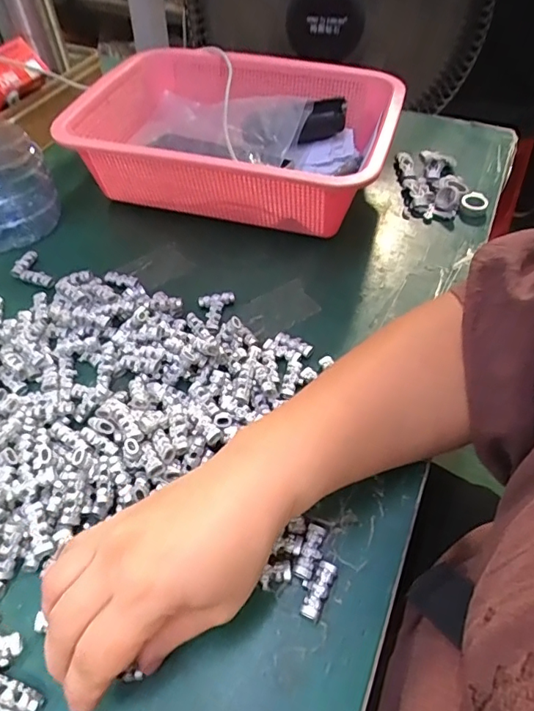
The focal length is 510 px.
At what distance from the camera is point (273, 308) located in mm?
422

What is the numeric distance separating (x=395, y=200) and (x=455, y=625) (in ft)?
1.260

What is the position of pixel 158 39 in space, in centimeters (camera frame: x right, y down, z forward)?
(-12.5, -36.4, 58.6)

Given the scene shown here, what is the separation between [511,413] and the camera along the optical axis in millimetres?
284

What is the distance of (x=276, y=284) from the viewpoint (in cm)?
44.0

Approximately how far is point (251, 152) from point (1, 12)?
1.036ft

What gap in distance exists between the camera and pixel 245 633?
10.61 inches

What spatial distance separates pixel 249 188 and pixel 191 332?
0.135 meters

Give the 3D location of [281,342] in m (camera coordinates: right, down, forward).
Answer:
(0.011, -0.010, 0.390)

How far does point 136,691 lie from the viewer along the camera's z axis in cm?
25.1

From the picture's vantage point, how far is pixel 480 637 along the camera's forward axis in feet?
0.706

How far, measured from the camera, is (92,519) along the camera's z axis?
0.996 ft

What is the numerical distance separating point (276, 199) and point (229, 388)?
0.177 meters

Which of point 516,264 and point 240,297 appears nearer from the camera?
point 516,264

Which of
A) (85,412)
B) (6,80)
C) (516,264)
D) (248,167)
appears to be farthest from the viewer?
(6,80)

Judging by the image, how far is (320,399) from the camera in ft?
0.933

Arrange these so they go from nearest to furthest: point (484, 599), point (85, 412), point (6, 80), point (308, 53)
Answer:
point (484, 599) < point (85, 412) < point (6, 80) < point (308, 53)

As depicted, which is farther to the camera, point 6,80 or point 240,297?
point 6,80

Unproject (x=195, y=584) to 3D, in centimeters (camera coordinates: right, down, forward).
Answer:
(-3.1, 9.8, 21.8)

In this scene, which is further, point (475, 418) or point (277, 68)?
point (277, 68)

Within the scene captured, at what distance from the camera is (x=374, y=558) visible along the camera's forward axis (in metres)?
0.291

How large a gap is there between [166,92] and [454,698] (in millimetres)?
607

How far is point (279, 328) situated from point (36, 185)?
10.68 inches
